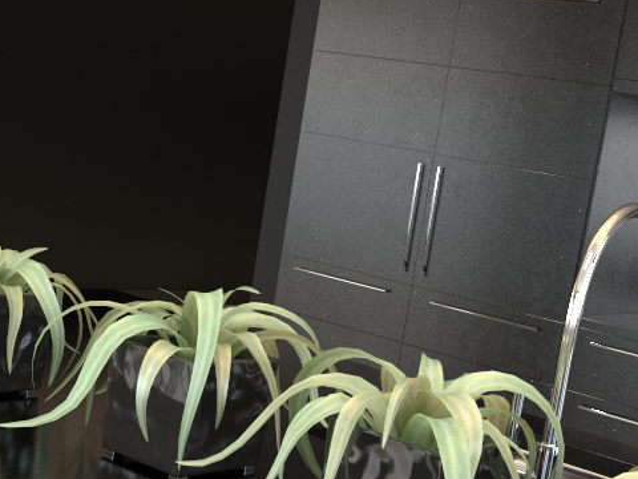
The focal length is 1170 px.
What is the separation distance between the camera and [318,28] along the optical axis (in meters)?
5.03

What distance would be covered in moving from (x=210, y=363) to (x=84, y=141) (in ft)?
25.1

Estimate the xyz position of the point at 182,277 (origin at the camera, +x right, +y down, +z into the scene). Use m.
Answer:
(-1.09, 0.32, 9.74)

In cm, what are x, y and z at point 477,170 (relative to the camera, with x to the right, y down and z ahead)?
(61, -26, 449)

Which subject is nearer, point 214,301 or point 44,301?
point 214,301

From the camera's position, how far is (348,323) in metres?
4.86

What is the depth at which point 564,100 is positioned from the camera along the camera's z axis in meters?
4.26

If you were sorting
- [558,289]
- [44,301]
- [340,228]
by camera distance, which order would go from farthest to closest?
[340,228] → [558,289] → [44,301]

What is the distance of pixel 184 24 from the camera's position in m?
9.30

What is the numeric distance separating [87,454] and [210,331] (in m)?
0.26

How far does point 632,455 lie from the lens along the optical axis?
191 cm

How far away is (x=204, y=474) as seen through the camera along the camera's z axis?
1.46m

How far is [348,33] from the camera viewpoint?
16.2 ft

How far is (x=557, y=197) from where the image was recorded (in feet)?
14.0

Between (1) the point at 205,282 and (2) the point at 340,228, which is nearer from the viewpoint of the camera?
(2) the point at 340,228

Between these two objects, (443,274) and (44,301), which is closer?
(44,301)

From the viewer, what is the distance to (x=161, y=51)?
919 centimetres

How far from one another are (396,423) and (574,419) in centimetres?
310

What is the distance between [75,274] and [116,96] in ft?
4.41

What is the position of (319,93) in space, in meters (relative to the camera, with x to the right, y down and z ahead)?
(0.01, -0.61, 5.01)

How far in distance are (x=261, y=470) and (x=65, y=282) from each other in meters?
0.41

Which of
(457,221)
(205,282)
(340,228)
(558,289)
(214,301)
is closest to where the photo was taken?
(214,301)

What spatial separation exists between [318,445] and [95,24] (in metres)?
7.40
